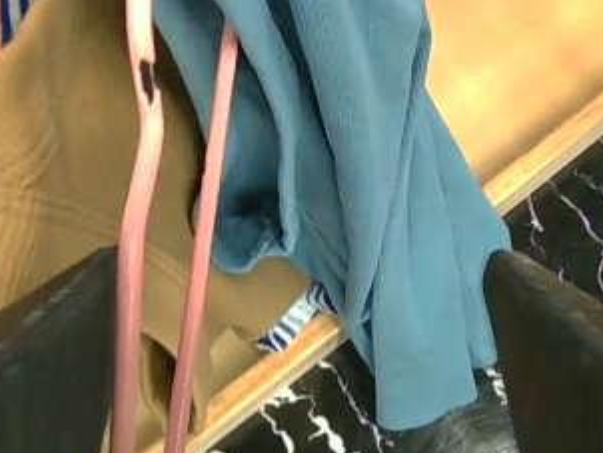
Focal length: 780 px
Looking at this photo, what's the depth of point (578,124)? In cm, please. 52.2 cm.
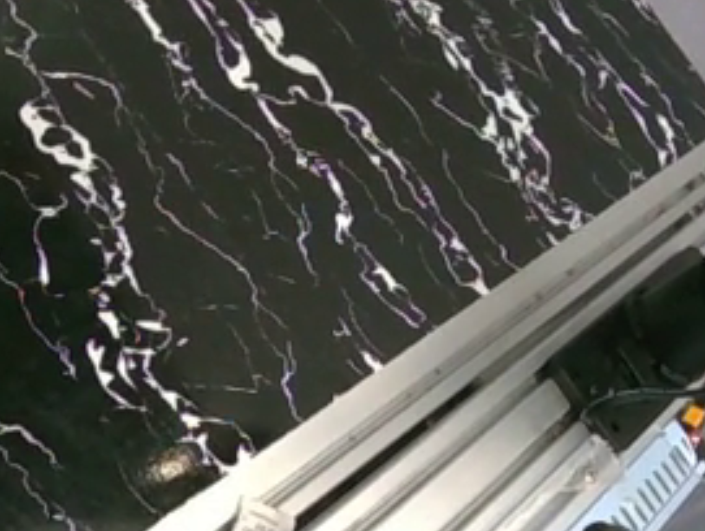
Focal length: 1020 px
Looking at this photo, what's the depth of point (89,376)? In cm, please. 44.4 cm.
